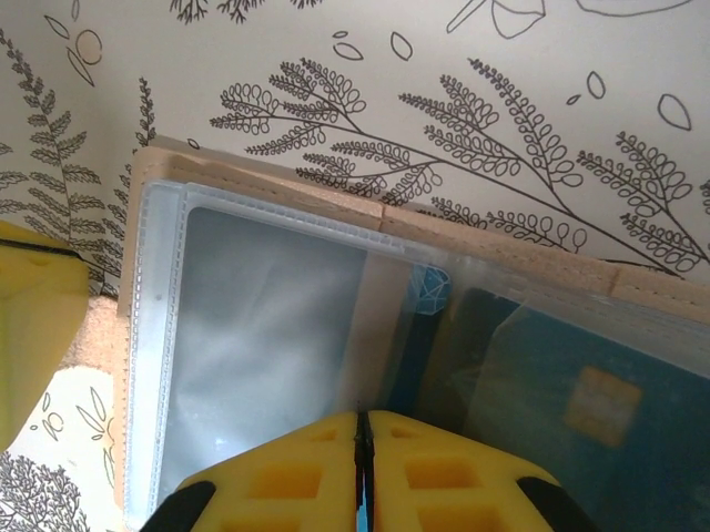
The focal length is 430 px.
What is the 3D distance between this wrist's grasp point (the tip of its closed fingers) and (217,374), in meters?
0.036

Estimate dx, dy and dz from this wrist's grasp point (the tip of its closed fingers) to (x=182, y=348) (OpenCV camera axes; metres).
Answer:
(-0.042, -0.016, 0.008)

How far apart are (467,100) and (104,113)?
3.24 inches

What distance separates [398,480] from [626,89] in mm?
73

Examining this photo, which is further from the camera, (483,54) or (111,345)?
(111,345)

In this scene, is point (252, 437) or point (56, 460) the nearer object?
point (252, 437)

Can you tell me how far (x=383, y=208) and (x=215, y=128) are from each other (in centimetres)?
4.1

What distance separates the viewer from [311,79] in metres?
0.086

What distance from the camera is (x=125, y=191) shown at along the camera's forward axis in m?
0.103

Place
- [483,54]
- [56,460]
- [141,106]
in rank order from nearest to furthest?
[483,54] → [141,106] → [56,460]

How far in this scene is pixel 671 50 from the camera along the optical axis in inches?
2.73

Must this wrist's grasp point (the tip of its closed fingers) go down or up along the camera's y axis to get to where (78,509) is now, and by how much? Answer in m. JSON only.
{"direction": "down", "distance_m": 0.040}

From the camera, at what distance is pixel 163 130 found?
0.097 meters

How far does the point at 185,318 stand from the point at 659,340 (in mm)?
95

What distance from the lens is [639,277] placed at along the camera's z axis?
77 millimetres

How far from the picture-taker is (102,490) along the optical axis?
129 mm

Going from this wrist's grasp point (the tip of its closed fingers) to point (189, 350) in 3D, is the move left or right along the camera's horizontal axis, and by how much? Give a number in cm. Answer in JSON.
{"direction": "left", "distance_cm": 4.1}

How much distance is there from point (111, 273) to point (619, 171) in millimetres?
116

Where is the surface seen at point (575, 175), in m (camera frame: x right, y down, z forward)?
(0.039, -0.016, 0.077)

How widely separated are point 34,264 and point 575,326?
0.105m

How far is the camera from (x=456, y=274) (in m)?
0.083

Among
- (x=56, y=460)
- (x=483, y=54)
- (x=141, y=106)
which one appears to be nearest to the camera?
(x=483, y=54)

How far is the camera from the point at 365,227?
0.086 m

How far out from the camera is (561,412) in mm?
81

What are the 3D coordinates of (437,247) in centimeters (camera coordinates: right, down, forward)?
(1.5, -0.3, 8.3)

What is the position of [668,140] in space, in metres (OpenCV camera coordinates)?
(0.052, -0.021, 0.072)

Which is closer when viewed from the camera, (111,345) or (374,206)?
(374,206)
